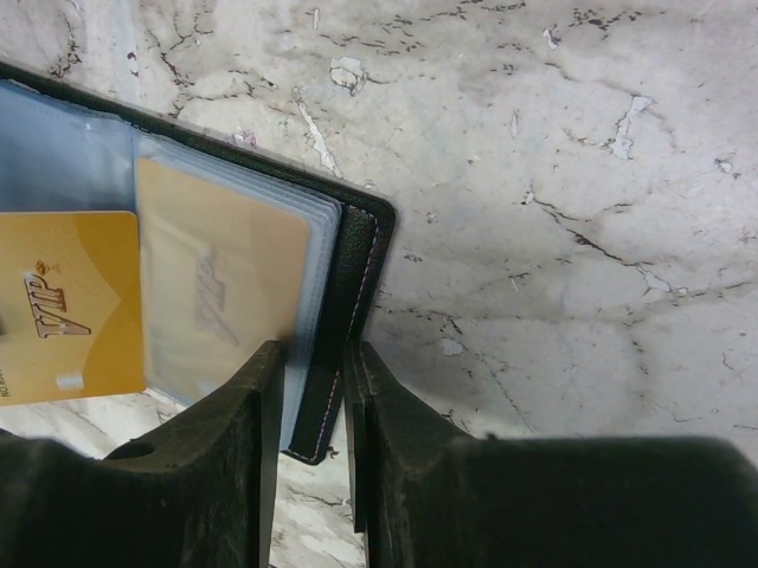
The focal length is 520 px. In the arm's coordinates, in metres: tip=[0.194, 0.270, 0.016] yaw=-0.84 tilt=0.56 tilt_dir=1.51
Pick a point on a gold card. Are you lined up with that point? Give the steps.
Gold card: at (42, 269)
Going straight down, the gripper lands at: (316, 350)
Offset right in the picture ≈ -0.078 m
Offset up in the picture ≈ 0.022 m
Picture right, in the arm's axes = (cos(yaw), sin(yaw)) = (cos(-0.84), sin(-0.84)) = (0.667, -0.745)
Picture up, in the arm's axes = (-sin(yaw), cos(yaw)) = (0.745, 0.667)
Move = offset right * picture right + offset up * picture up = -0.078 * (0.667, -0.745) + 0.022 * (0.745, 0.667) = (-0.036, 0.073) m
Goal = tip + move = (0.194, 0.270) + (-0.036, 0.073) = (0.158, 0.343) m
Distance to move = sqrt((-0.036)^2 + 0.073^2) = 0.081 m
Lined up (within 0.02 m)? 0.081 >= 0.02, so no
